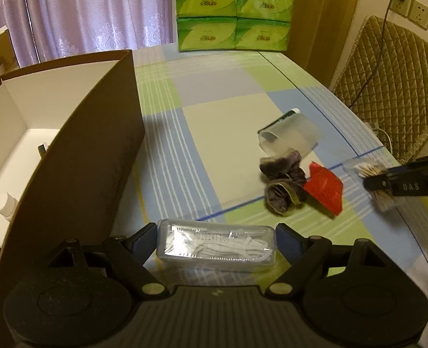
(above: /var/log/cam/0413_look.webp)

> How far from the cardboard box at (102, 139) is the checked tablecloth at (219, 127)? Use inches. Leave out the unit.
6.5
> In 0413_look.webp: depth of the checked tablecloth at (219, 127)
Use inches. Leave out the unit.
11.4
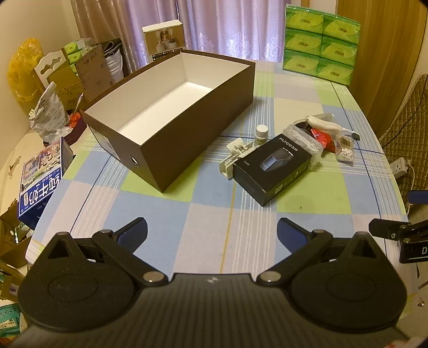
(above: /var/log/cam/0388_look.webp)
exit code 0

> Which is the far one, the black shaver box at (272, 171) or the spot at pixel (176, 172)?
spot at pixel (176, 172)
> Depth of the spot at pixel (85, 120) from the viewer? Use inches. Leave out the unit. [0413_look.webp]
5.3
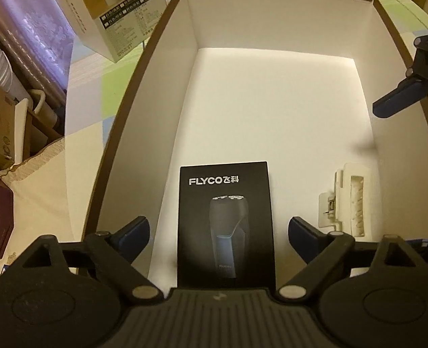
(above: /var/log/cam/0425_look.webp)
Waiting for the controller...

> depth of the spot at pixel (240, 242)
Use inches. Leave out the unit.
7.8
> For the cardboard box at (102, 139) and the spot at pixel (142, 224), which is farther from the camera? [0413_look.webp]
spot at pixel (142, 224)
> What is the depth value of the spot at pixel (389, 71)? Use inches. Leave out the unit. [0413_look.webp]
19.9
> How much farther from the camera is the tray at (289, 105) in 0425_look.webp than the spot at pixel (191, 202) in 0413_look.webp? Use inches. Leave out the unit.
2.8
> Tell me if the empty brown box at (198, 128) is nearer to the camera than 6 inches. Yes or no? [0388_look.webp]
No.
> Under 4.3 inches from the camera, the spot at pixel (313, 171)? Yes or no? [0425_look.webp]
No.
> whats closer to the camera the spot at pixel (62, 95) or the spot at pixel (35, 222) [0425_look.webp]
spot at pixel (35, 222)
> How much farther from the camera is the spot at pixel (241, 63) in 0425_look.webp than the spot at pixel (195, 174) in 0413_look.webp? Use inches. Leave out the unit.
3.3
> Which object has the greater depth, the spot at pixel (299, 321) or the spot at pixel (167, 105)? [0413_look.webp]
spot at pixel (167, 105)
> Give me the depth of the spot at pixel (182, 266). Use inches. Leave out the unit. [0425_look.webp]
7.7
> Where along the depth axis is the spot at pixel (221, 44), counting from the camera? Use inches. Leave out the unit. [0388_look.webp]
54.8
